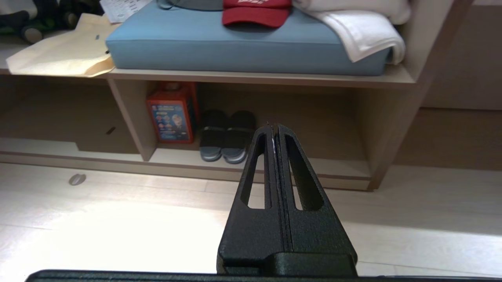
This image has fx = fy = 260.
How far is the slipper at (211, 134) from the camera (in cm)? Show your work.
Actual span ≈ 9.0 cm
Edge pixels: (201, 134), (224, 136)
Apparent span = √((224 - 201)² + (136 - 134)²) = 23 px
Distance from the camera = focal length · actual span / apparent span = 260 · 9.0 / 23 = 101.7 cm
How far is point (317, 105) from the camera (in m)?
1.13
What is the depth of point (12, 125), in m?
1.08
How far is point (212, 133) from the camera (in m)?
0.97
